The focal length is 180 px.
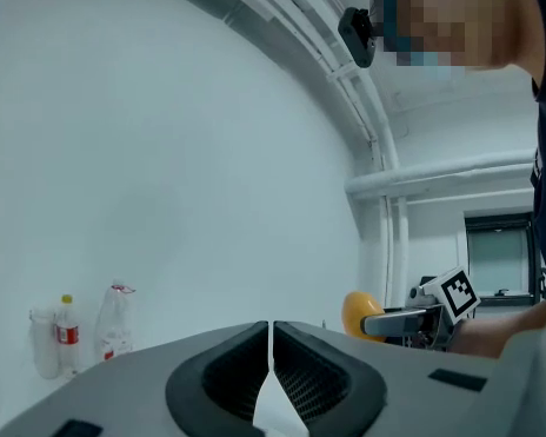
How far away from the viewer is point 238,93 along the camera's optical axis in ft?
3.01

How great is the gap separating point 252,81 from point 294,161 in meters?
0.61

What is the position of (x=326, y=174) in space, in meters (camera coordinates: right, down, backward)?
(0.476, -0.393, -1.543)

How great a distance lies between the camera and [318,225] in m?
1.32

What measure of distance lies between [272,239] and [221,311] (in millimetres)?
447

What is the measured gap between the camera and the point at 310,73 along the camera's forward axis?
1720mm

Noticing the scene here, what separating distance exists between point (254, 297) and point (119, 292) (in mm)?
580

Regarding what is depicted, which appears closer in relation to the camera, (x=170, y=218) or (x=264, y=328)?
(x=264, y=328)

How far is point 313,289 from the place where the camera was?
1179 millimetres

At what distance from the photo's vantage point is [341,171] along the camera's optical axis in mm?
1833

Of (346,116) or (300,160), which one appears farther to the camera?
(346,116)

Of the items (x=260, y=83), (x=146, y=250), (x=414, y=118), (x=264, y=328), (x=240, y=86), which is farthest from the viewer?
(x=414, y=118)

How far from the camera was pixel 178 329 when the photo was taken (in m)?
0.53

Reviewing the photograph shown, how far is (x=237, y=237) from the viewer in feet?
2.60

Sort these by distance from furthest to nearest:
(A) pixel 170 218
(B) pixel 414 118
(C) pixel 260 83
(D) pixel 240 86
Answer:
1. (B) pixel 414 118
2. (C) pixel 260 83
3. (D) pixel 240 86
4. (A) pixel 170 218

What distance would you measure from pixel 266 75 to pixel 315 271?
4.851 ft

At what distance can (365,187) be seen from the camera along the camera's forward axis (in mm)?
1746

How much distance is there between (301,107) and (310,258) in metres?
1.26

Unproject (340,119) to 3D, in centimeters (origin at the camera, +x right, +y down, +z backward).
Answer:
(88.7, -131.5, -213.5)

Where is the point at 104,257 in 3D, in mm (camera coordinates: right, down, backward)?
(-515, 108, -408)

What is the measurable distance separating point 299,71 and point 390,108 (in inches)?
50.84

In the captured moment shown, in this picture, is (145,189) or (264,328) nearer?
(264,328)

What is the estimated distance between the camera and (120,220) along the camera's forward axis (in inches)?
18.25
